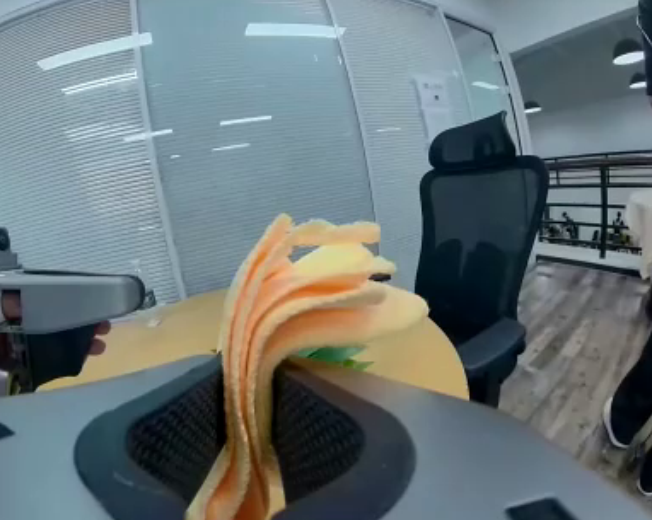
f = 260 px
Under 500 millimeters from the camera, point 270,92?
No.
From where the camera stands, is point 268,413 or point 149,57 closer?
Point 268,413.
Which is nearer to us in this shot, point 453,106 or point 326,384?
Point 326,384.
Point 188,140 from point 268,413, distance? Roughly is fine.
~1205 millimeters.
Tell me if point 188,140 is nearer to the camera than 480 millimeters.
No.
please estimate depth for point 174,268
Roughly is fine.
~1043 millimeters.
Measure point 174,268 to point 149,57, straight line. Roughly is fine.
~1050 millimeters.
